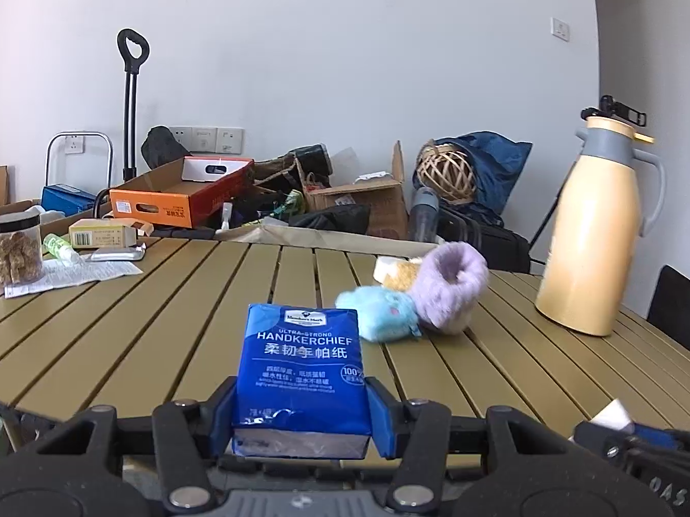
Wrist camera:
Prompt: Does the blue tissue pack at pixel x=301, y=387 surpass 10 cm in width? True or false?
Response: False

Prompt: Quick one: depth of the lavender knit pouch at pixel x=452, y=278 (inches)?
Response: About 15.2 in

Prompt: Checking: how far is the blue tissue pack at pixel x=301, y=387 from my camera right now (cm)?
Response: About 13.8 cm

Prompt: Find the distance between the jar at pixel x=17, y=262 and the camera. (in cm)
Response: About 41.5 cm

